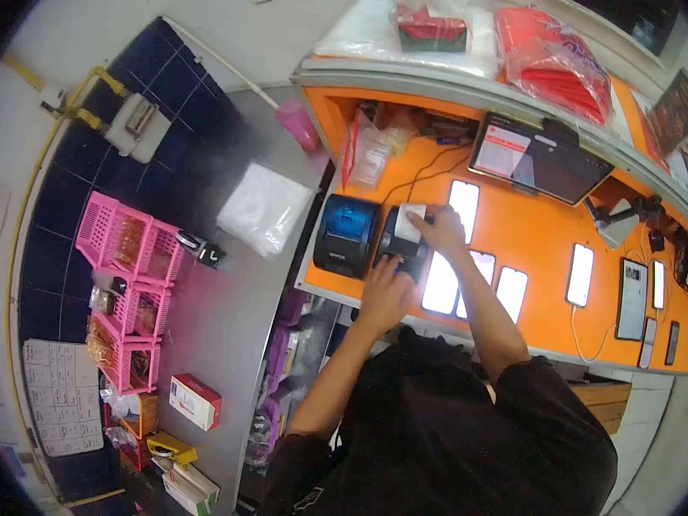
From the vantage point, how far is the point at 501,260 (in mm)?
565

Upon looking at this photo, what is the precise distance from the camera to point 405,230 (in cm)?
54.8

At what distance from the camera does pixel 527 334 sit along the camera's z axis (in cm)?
51.3

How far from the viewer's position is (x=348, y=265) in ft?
1.956

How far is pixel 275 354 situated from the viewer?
3.581 ft

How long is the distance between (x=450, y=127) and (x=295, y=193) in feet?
1.559

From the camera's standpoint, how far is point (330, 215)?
1.949ft

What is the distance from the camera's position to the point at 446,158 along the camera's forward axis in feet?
2.147

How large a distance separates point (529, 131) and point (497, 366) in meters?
0.371

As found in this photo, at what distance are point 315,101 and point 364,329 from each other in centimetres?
42.6

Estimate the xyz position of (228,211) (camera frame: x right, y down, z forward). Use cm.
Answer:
(-34.3, -13.7, 72.4)

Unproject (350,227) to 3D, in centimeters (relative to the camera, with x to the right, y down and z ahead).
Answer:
(1.3, -6.7, 57.6)

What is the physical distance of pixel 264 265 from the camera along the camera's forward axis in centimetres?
67.8

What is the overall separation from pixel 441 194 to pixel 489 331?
1.336 feet

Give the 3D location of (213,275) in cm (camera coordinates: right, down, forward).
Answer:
(-38.6, 5.2, 71.7)

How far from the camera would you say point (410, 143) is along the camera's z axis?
0.664 m

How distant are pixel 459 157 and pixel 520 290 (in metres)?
0.392

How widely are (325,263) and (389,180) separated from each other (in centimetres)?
27.7
